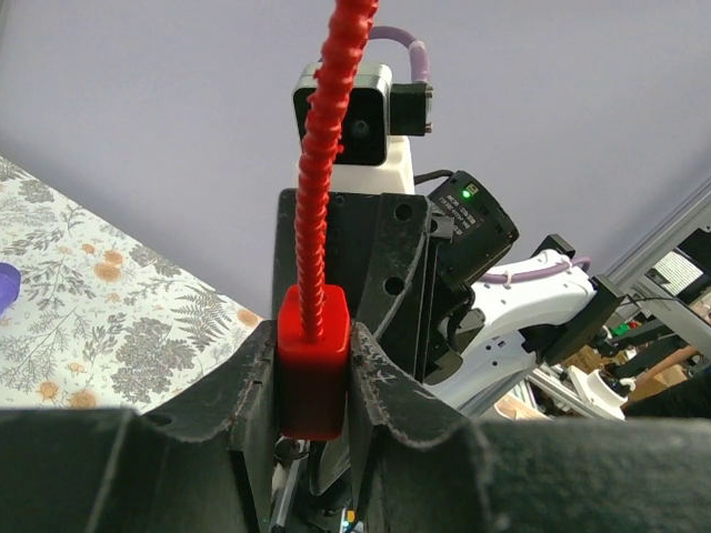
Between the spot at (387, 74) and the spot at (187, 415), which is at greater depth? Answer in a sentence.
The spot at (387, 74) is further.
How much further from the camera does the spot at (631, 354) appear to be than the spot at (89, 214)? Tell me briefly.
Something like 601 millimetres.
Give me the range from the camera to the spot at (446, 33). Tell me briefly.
Approximately 664 millimetres.
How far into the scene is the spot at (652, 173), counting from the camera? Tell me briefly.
Maybe 727 millimetres.
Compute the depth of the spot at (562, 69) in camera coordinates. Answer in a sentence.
Its depth is about 674 millimetres.
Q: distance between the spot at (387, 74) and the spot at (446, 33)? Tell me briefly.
Approximately 518 millimetres.
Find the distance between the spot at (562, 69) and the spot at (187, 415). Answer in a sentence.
My estimate is 736 millimetres.
